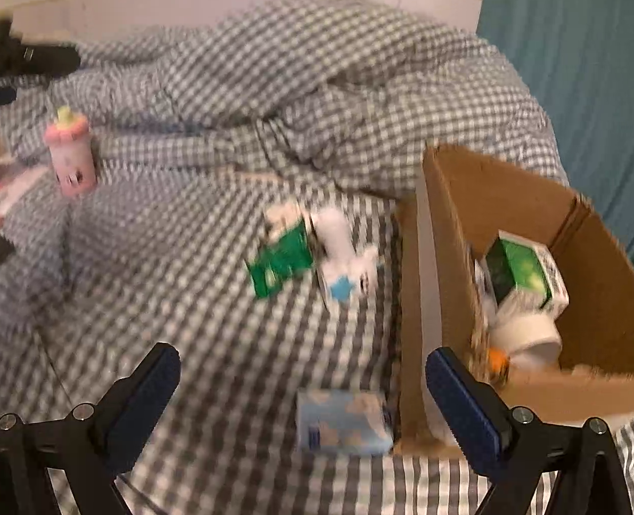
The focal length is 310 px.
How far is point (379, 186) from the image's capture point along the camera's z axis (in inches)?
17.96

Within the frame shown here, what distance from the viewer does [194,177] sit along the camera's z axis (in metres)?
0.485

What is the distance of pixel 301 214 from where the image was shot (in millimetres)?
362

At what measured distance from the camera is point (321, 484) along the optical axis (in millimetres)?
188

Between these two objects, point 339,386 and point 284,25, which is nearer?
point 339,386

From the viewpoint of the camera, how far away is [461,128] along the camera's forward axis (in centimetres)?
39.3

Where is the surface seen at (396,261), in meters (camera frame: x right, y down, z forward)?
(0.099, 0.005, 0.384)

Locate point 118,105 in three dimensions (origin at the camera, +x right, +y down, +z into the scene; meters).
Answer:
(-0.351, -0.272, 0.426)

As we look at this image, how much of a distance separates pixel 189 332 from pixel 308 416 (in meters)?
0.139

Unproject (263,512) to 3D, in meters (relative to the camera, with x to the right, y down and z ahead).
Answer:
(-0.036, 0.179, 0.163)

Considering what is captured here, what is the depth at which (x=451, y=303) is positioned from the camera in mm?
166

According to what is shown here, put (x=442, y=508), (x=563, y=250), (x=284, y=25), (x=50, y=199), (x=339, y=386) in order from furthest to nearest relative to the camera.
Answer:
(x=50, y=199), (x=284, y=25), (x=563, y=250), (x=339, y=386), (x=442, y=508)

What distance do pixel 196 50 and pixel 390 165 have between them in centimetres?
34.6

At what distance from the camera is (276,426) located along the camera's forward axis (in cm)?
21.9

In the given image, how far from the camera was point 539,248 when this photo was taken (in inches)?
11.76

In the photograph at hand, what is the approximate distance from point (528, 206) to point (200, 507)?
44.9 cm

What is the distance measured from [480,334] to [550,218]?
0.311m

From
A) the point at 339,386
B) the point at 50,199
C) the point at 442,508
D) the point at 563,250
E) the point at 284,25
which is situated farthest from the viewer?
the point at 50,199

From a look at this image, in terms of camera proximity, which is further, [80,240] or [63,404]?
[80,240]

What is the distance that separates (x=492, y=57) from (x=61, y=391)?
0.792 metres

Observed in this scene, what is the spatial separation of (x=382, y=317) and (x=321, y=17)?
42.4cm

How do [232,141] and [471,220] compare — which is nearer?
[471,220]

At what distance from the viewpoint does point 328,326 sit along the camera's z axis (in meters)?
0.302
